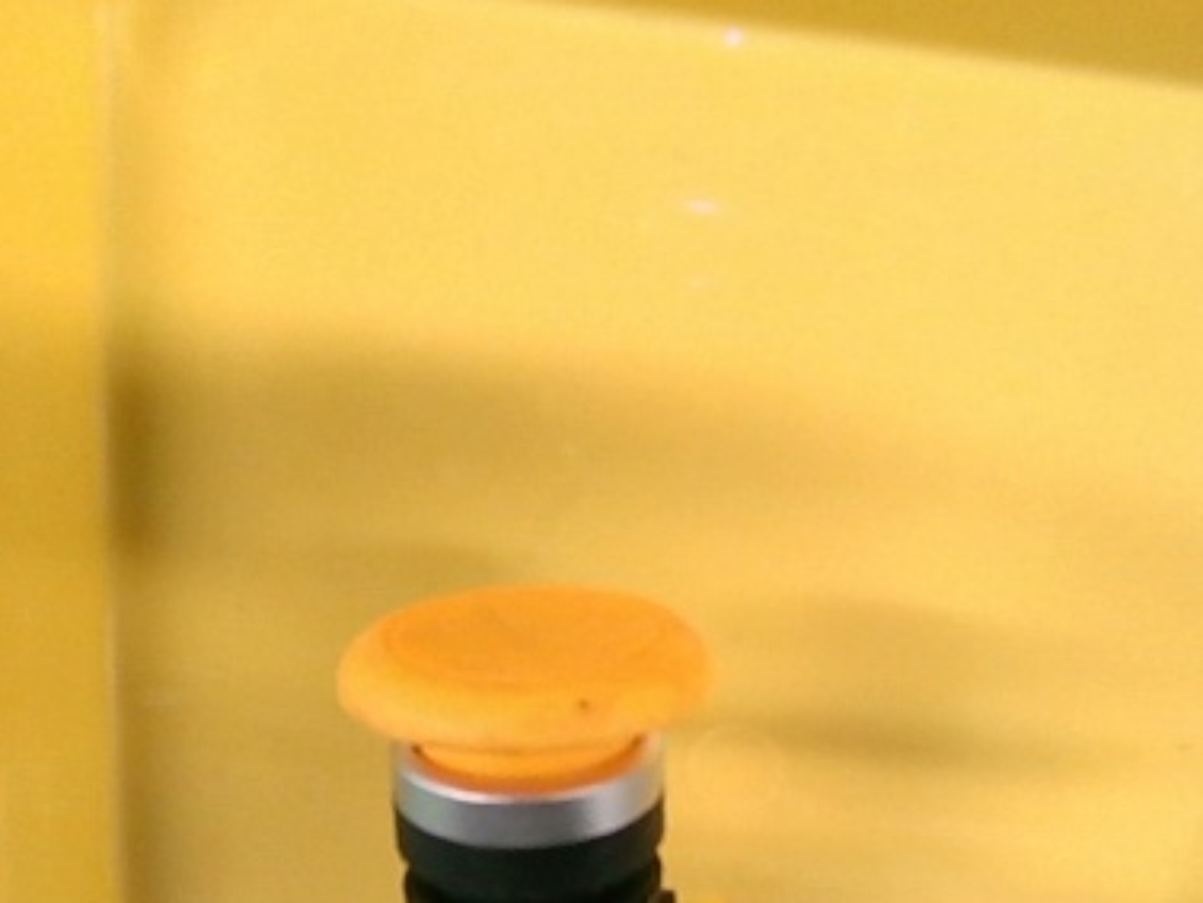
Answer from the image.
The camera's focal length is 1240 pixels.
If the image were cropped to keep only x < width / 2, would the part of the yellow tray located at (1025, 279) be cut out?
A: yes
B: no
A: yes
To protect a centred gripper from the yellow tray located at (1025, 279), on which side should a bumper pad go, right or left?
A: right
B: left
A: right
